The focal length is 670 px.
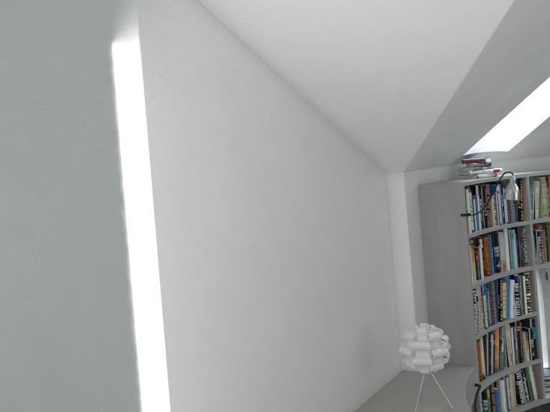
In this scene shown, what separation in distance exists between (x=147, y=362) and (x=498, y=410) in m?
3.54

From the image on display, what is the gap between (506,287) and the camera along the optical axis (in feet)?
18.1

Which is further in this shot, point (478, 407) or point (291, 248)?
point (478, 407)

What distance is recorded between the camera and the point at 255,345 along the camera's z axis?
11.2 feet

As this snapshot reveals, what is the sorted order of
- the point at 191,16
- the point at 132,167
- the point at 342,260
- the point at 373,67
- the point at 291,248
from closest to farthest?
1. the point at 132,167
2. the point at 191,16
3. the point at 373,67
4. the point at 291,248
5. the point at 342,260

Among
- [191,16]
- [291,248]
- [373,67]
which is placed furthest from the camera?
[291,248]

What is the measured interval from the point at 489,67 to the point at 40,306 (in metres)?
2.62

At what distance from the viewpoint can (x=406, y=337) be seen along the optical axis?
428cm

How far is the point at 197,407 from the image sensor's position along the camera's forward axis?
2988 millimetres

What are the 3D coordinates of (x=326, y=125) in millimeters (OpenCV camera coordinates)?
(321, -504, 4172)

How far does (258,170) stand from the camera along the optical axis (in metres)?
3.48

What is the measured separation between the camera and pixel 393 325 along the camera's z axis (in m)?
4.98

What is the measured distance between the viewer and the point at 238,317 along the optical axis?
10.8ft

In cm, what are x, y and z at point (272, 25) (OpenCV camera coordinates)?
(-1, -88, 322)

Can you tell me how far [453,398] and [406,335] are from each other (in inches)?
22.9

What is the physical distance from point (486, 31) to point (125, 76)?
163cm

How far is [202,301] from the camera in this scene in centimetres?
304

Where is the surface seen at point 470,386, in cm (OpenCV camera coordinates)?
(139, 128, 489)

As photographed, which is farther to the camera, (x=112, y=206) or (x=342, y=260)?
(x=342, y=260)

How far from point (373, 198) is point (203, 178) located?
6.45ft

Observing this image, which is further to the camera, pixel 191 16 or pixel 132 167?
pixel 191 16

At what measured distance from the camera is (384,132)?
169 inches

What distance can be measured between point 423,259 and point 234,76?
8.37ft
